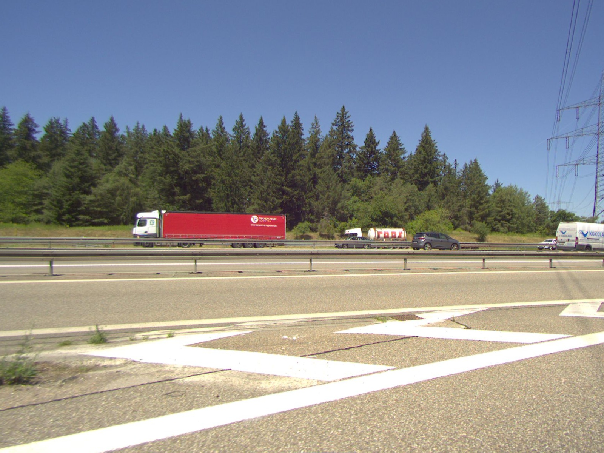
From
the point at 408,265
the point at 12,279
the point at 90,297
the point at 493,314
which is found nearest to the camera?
the point at 493,314

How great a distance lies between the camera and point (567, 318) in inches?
234

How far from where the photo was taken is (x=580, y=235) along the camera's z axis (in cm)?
3049

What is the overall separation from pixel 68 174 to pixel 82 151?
5559 mm

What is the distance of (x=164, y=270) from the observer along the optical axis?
12.5 m

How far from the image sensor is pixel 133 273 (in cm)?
1107

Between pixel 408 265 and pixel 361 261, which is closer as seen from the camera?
pixel 408 265

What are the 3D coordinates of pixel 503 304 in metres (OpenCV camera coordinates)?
(3.97, 1.48, 7.06)

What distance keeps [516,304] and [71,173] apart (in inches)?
3579

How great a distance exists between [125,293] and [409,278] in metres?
7.50

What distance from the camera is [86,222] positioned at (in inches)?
3136

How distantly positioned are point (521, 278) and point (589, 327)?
643 centimetres

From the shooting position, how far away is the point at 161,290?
834cm

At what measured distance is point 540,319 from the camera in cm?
582

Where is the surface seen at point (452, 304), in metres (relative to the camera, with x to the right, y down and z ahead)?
(2.91, 1.45, 6.98)

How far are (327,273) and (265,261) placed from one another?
560 centimetres

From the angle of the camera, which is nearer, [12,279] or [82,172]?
[12,279]

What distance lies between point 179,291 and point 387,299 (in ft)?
14.4

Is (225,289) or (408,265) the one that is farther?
(408,265)

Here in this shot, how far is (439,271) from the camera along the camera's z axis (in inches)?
495

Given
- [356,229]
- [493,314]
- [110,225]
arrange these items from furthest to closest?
[110,225], [356,229], [493,314]

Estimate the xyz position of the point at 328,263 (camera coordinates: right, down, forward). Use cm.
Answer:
(118, 157, 1622)

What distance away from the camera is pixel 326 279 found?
10.3 metres
